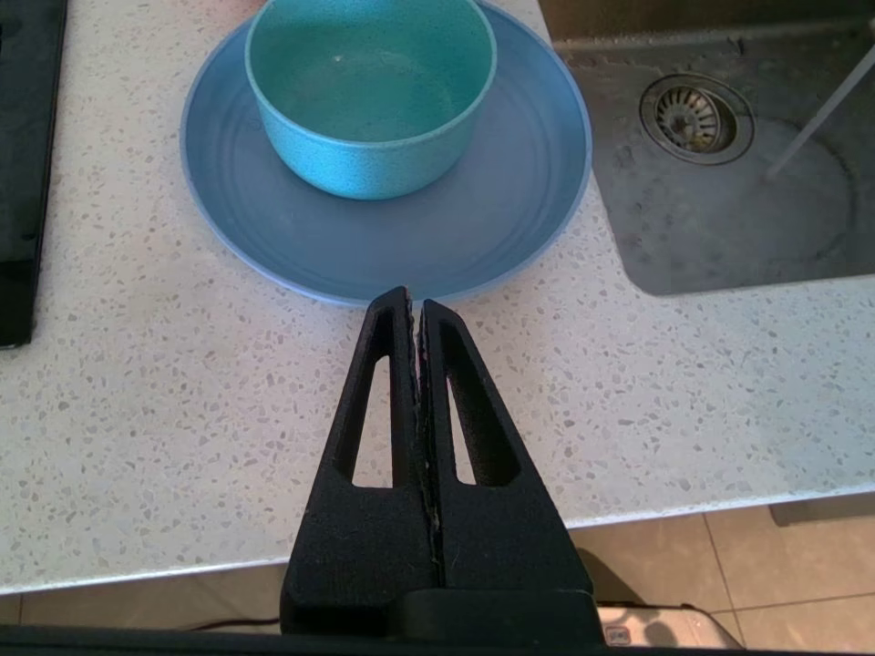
<question>If the goal is to get the drain strainer farther from the photo's vertical midline, should I tap its left or right side?</question>
<answer>Left.</answer>
<question>To lose sight of the drain strainer as quickly as possible by panning, which way should the camera go, left or right?</question>
<answer>Left.</answer>
